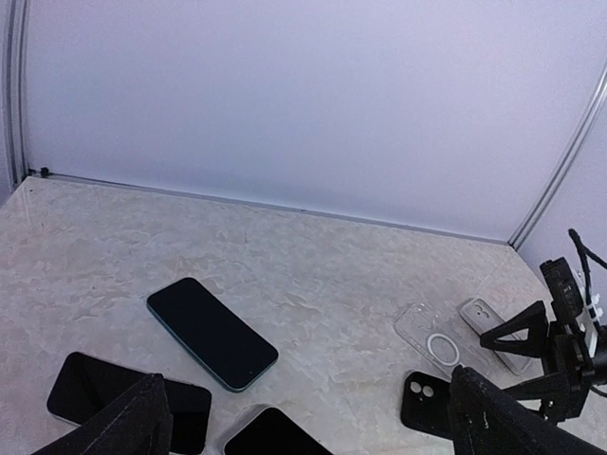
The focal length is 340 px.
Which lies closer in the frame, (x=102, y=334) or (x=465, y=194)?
(x=102, y=334)

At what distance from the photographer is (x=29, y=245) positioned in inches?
12.91

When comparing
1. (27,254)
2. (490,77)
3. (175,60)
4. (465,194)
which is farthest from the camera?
(465,194)

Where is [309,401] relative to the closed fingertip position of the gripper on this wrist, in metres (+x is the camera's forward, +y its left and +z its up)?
(0.211, -0.003, -0.123)

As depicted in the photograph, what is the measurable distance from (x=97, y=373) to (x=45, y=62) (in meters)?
0.451

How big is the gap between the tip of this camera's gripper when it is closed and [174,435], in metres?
0.211

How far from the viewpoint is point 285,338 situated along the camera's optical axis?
0.363m

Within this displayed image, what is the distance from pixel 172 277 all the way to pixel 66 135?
1.046 ft

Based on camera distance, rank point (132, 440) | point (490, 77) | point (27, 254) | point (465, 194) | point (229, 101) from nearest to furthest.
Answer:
point (132, 440) < point (27, 254) < point (229, 101) < point (490, 77) < point (465, 194)

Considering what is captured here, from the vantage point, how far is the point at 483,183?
0.694 metres

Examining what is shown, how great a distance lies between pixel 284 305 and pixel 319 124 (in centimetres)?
30.1

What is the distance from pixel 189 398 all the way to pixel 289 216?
1.183 feet

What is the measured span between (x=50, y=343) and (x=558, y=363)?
482mm

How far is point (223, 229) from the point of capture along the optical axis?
1.589 feet

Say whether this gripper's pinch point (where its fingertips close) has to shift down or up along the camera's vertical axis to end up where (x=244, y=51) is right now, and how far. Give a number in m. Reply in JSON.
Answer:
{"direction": "up", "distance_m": 0.307}

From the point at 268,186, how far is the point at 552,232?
0.759 metres

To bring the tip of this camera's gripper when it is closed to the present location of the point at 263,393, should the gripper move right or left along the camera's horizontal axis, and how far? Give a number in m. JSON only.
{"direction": "left", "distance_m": 0.042}

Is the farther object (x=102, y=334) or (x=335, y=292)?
(x=335, y=292)

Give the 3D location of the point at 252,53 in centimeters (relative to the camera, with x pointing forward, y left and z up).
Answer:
(44.2, 7.7, 25.6)

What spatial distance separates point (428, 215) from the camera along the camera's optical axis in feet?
2.339

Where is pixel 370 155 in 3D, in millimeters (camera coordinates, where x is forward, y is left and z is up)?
(593, -119, 131)

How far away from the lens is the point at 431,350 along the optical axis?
41.0 cm

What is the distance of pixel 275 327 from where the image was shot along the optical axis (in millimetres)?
370

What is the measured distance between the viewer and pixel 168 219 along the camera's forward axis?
0.463 m

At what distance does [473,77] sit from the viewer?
528mm

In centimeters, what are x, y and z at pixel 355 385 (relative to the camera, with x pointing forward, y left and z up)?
(33.6, -5.5, -17.2)

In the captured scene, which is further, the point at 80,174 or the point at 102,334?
the point at 80,174
